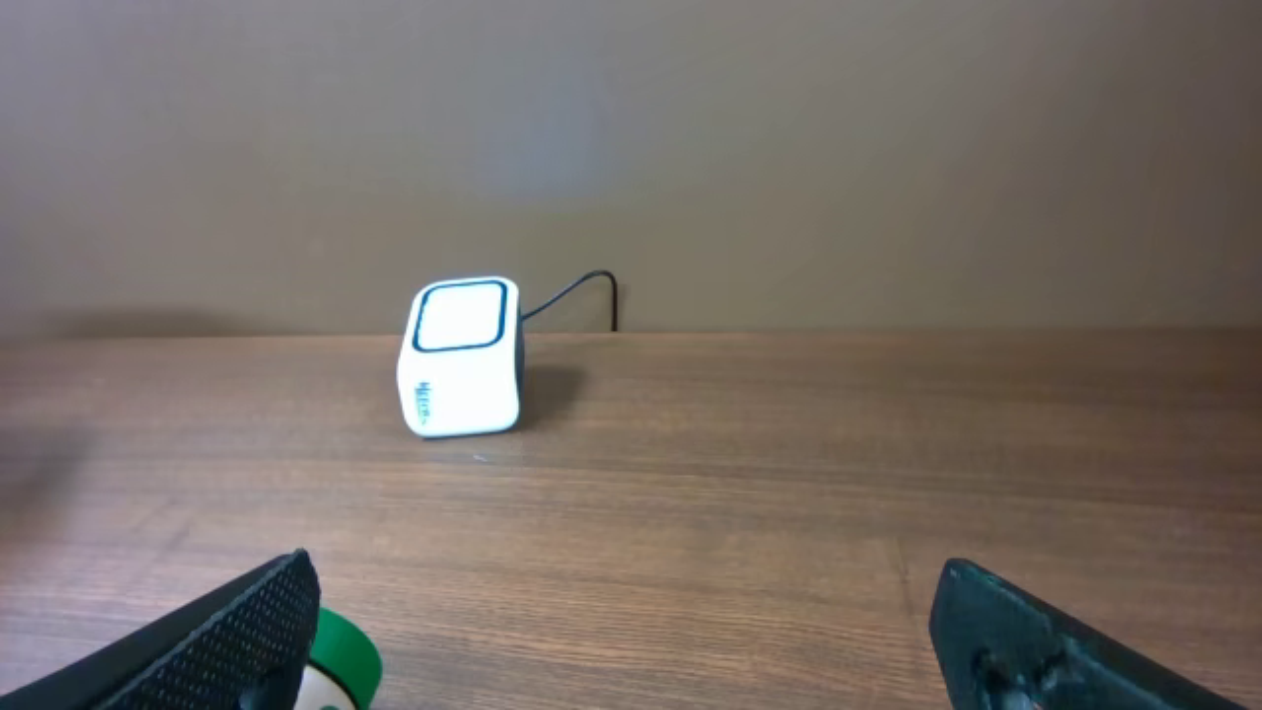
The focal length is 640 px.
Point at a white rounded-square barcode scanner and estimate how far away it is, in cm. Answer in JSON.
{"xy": [462, 355], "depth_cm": 48.2}
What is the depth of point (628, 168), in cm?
57.6
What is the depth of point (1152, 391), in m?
0.470
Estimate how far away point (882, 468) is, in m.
0.416
